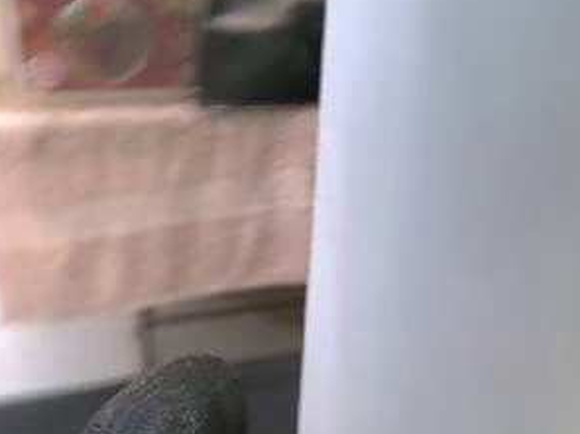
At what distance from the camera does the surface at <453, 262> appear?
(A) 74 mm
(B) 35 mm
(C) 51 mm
(C) 51 mm
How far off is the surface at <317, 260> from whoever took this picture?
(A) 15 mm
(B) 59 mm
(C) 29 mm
(B) 59 mm
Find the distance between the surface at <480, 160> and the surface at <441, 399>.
17 mm
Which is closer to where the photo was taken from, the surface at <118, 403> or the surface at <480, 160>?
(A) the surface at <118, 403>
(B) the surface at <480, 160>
(B) the surface at <480, 160>
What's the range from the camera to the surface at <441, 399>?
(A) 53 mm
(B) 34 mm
(A) 53 mm
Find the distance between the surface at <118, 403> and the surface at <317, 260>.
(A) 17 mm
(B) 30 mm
(B) 30 mm
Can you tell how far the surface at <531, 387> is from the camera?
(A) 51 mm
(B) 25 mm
(A) 51 mm
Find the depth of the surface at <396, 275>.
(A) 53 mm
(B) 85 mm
(A) 53 mm
